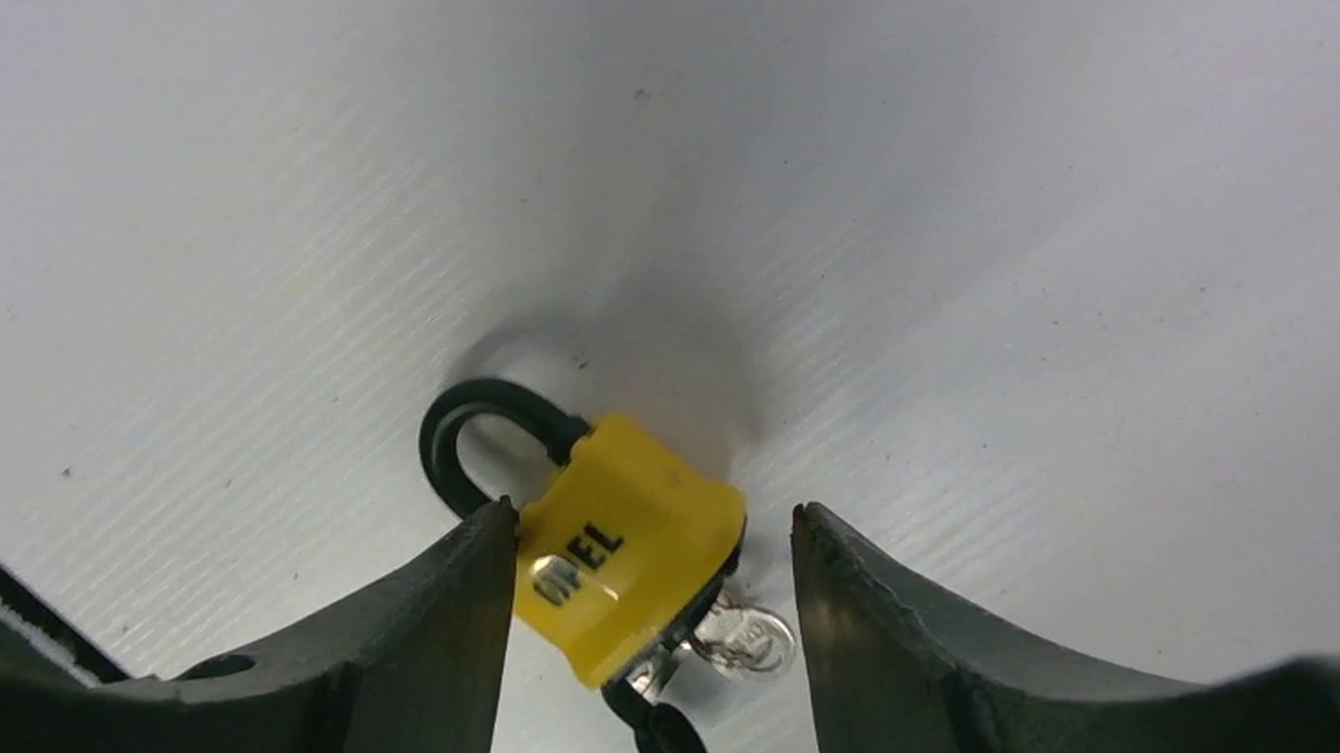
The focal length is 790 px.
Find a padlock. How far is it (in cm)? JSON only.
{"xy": [630, 530], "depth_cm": 14.6}
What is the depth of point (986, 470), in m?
0.168
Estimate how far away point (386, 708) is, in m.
0.078
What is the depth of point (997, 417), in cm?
16.5
